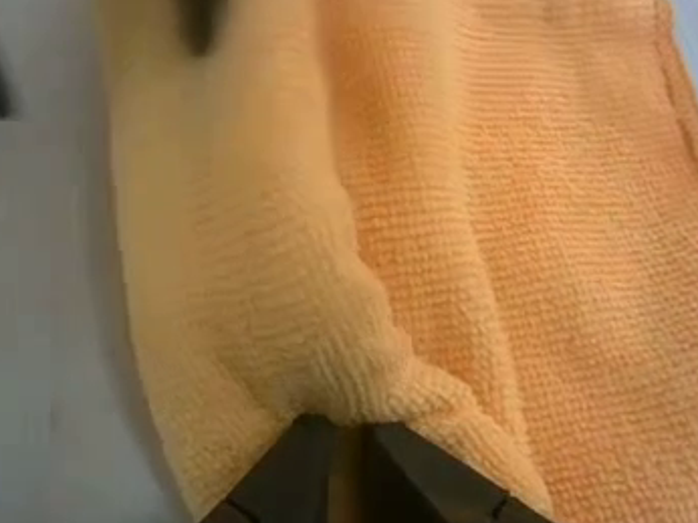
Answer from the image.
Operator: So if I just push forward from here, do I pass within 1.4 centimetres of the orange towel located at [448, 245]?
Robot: No
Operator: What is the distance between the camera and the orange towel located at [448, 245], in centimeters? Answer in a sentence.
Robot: In this image, the depth of the orange towel located at [448, 245] is roughly 11.8 centimetres.
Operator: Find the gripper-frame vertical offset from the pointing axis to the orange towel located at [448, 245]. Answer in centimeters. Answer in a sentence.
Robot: The gripper's vertical error to the orange towel located at [448, 245], expressed in its own frame, is 2.8 centimetres up.
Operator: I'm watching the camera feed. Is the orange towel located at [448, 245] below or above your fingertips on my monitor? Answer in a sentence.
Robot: In the photo, the orange towel located at [448, 245] is above the fingertips.
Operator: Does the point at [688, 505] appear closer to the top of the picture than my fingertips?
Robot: No.
